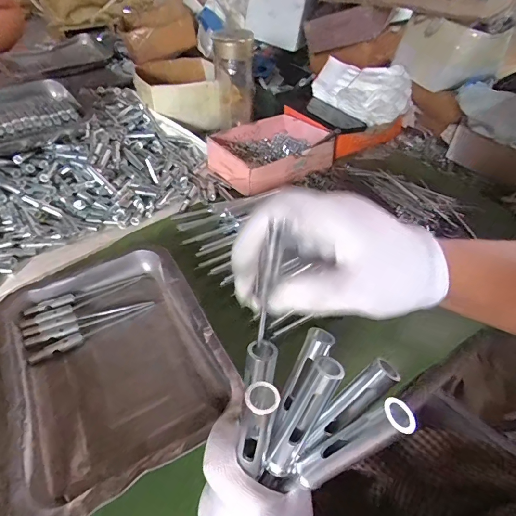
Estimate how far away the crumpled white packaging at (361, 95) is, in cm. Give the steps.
Endpoints: (311, 90), (412, 103)
Physical span ≈ 18.5 cm
Span in pixels = sqrt((412 - 311)^2 + (103 - 90)^2) = 102 px
Focal length ≈ 380 px
Distance from the camera = focal length * physical span / span in pixels = 380 * 18.5 / 102 = 68.9 cm
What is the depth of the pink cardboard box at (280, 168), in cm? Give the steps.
Endpoints: (210, 171), (329, 132)
Physical span ≈ 21.0 cm
Span in pixels = sqrt((329 - 210)^2 + (171 - 132)^2) = 125 px
Distance from the camera = focal length * physical span / span in pixels = 380 * 21.0 / 125 = 63.8 cm
